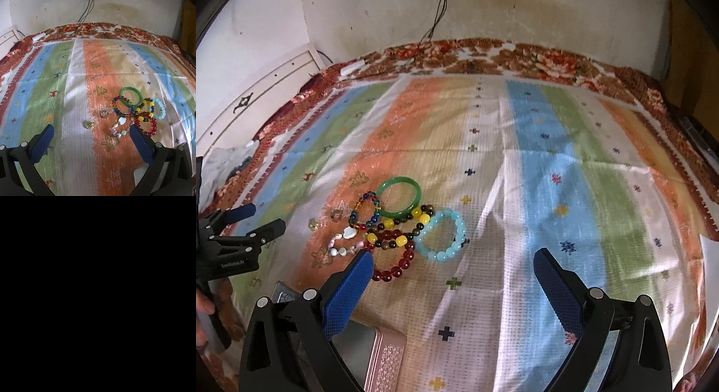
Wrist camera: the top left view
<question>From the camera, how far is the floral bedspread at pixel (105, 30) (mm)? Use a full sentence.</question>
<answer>Relative to the camera, the floral bedspread at pixel (105, 30) sits at a depth of 695 mm.</answer>
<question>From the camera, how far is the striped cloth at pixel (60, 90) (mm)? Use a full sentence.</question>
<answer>Relative to the camera, the striped cloth at pixel (60, 90) sits at a depth of 261 mm.</answer>
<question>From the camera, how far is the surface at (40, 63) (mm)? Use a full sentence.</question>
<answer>Relative to the camera, the surface at (40, 63) sits at a depth of 358 mm.</answer>
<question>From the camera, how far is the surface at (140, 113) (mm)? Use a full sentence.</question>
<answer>Relative to the camera, the surface at (140, 113) sits at a depth of 234 mm.</answer>
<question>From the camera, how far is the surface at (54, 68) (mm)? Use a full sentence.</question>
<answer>Relative to the camera, the surface at (54, 68) sits at a depth of 332 mm.</answer>
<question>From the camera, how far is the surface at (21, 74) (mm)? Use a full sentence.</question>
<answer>Relative to the camera, the surface at (21, 74) sits at a depth of 308 mm.</answer>
